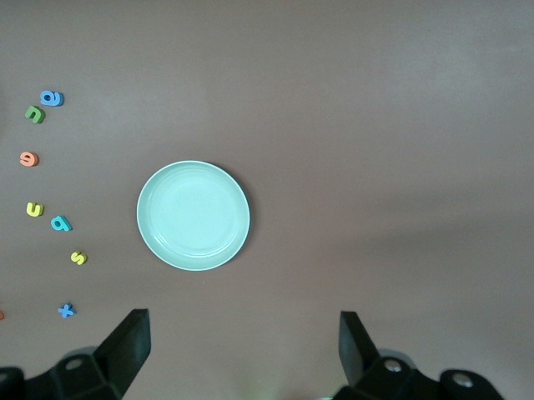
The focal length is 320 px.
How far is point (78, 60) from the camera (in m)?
0.537
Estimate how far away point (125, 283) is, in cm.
61.9
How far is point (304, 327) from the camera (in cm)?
62.6
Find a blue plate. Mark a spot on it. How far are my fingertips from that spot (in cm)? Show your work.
Where the fingertips would meet: pixel (247, 318), depth ≈ 16.4 cm
Blue plate: pixel (193, 212), depth ≈ 58.1 cm
Ahead = object depth - fingertip depth = 58.1 - 16.4 = 41.7 cm
Right of the fingertips ≈ -12.4 cm
Down from the fingertips ≈ -3.9 cm
Total distance = √(ahead² + right² + down²) = √(41.7² + (-12.4)² + (-3.9)²) = 43.7 cm
